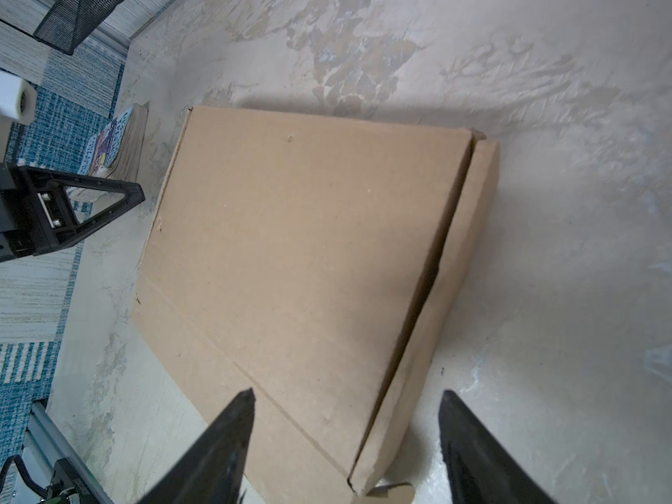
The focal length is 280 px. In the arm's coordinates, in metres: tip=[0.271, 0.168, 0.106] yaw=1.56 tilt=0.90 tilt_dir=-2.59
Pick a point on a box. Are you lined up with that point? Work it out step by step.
Box: at (304, 244)
Where the gripper would land if lowered vertically: (393, 388)
Offset right in the picture ≈ -0.052 m
Offset up in the picture ≈ 0.070 m
Picture right, in the arm's axes = (cos(yaw), sin(yaw)) = (cos(1.56), sin(1.56)) = (0.011, 1.000)
Picture up, in the arm's axes = (-sin(yaw), cos(yaw)) = (-1.000, 0.011)
Move = offset right · picture right + offset up · picture up = -0.052 · (0.011, 1.000) + 0.070 · (-1.000, 0.011) = (-0.071, -0.051) m
New position = tip + move = (0.271, 0.168) + (-0.071, -0.051) = (0.200, 0.117) m
Length of the move = √((-0.071)² + (-0.051)²) = 0.087 m
Lined up (within 0.02 m)? 0.087 ≥ 0.02, so no
